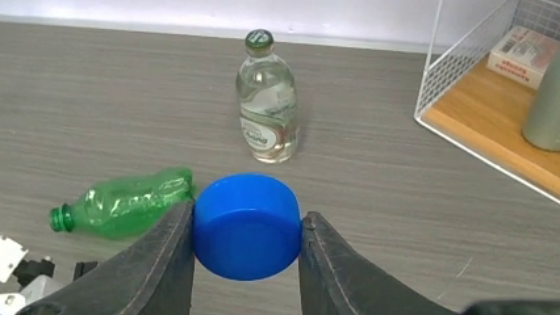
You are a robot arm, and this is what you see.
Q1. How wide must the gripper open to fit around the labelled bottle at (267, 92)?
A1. 6.0 cm.

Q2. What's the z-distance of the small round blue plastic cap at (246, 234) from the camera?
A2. 13.3 cm.

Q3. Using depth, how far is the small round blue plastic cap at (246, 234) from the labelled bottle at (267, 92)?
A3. 40.2 cm.

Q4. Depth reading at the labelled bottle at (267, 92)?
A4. 52.5 cm.

